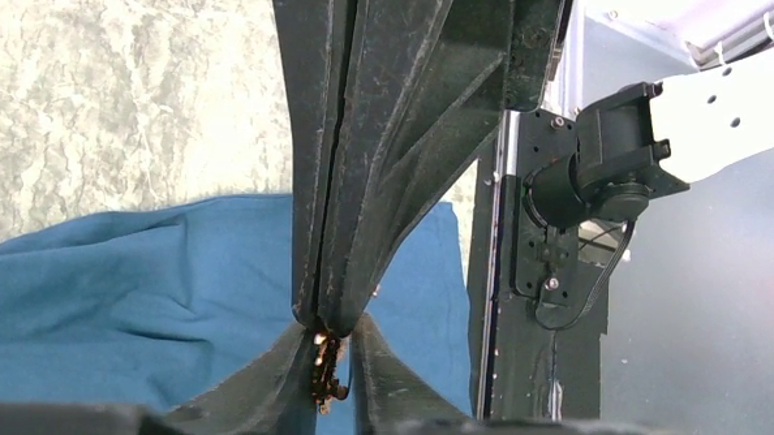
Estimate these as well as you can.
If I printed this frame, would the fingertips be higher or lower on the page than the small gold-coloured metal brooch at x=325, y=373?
higher
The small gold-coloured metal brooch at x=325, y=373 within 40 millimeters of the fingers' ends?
yep
